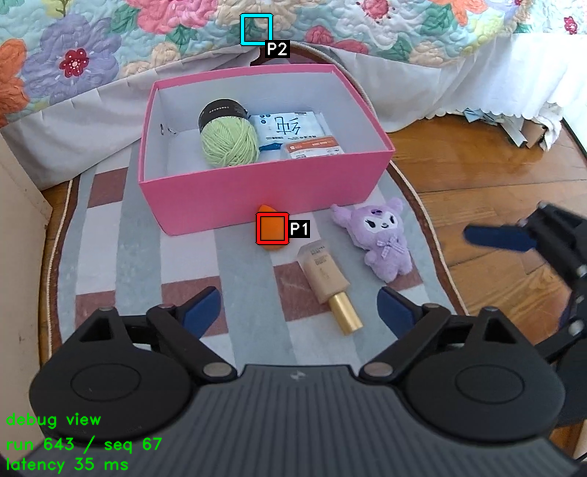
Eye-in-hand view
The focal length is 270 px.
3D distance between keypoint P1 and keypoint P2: 0.302 m
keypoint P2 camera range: 0.334 m
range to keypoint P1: 0.304 m
